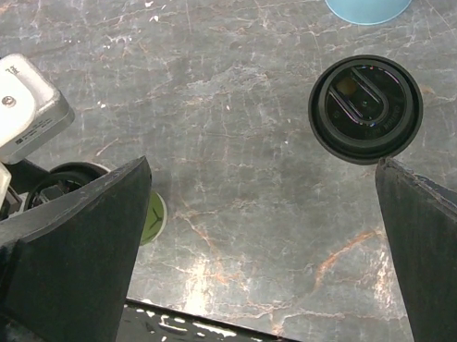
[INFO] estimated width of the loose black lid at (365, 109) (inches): 3
